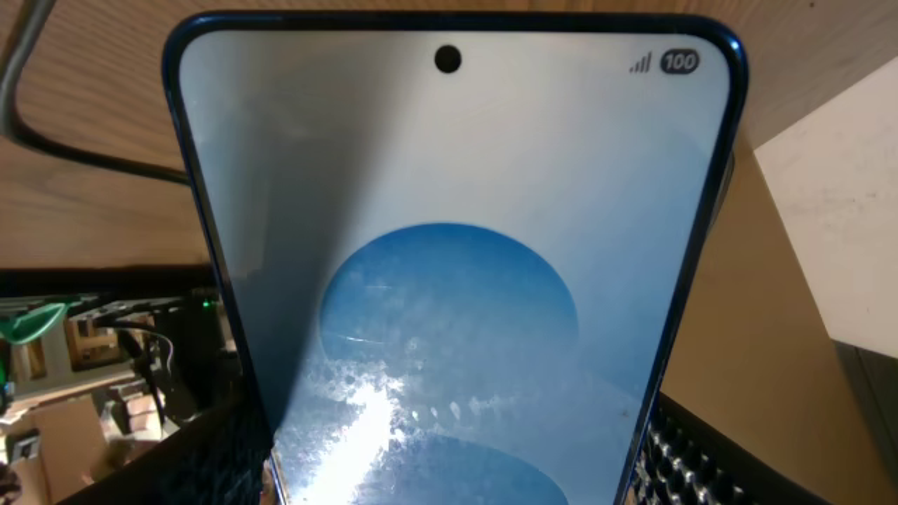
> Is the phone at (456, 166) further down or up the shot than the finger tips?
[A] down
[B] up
[B] up
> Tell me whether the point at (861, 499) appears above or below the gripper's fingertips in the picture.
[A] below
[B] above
[A] below
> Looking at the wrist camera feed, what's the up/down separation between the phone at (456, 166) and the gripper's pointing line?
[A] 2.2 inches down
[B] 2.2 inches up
[B] 2.2 inches up
